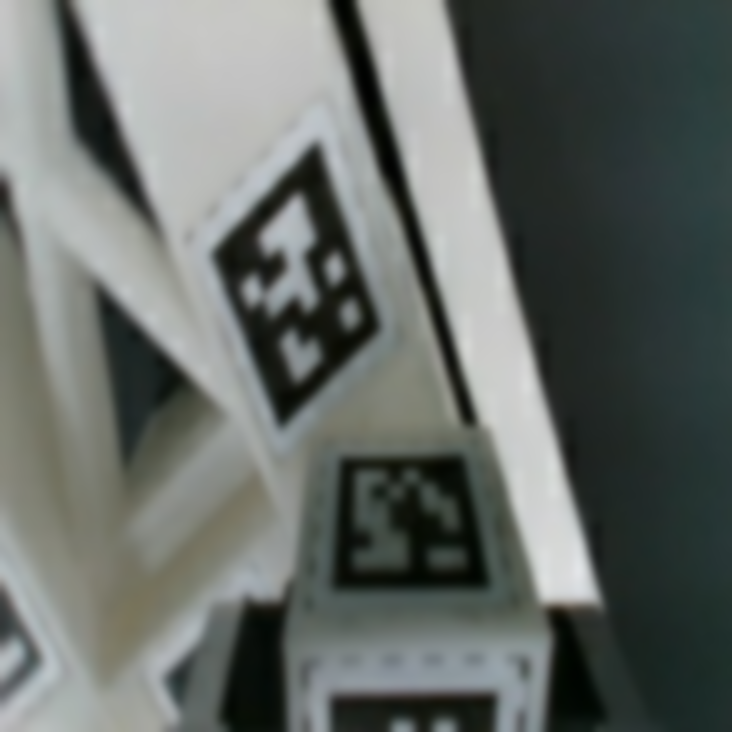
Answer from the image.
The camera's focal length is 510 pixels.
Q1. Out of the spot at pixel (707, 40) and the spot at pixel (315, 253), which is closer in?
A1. the spot at pixel (315, 253)

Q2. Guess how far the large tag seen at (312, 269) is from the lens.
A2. 3.3 in

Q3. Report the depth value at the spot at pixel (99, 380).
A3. 4.0 in

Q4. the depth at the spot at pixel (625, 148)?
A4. 7.1 in

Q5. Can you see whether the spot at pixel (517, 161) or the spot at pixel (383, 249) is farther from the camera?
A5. the spot at pixel (517, 161)

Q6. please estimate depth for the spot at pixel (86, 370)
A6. 3.8 in

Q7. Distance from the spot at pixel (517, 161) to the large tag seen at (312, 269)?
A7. 4.6 in

